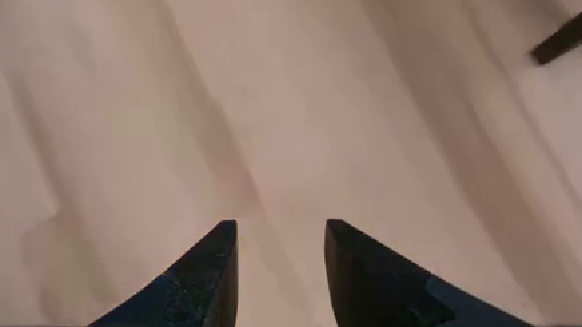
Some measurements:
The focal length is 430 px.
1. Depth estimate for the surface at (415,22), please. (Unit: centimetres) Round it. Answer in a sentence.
The surface at (415,22) sits about 27 cm away.
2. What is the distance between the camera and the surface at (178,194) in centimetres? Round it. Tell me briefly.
Roughly 29 cm.
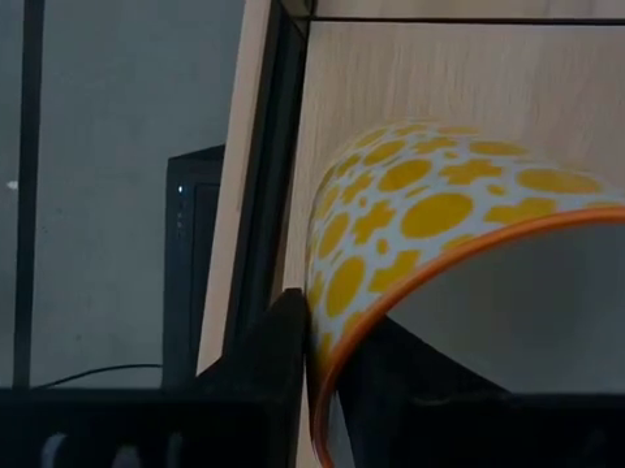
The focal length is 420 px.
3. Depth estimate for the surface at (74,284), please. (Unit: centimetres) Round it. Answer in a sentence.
The surface at (74,284) sits about 129 cm away.
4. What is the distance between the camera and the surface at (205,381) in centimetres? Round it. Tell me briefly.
Roughly 6 cm.
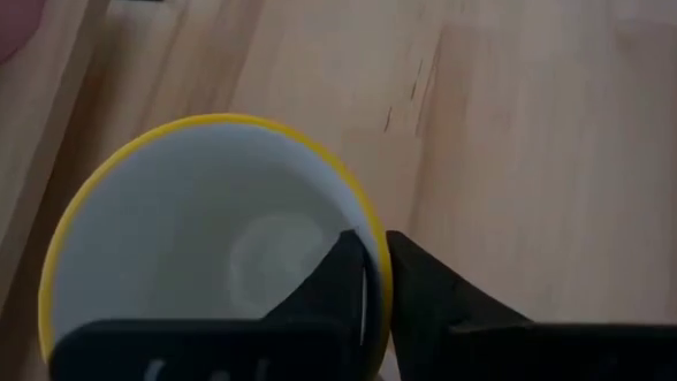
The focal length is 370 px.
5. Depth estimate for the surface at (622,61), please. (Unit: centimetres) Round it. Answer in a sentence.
The surface at (622,61) sits about 20 cm away.
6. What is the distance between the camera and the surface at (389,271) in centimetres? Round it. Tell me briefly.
Roughly 9 cm.
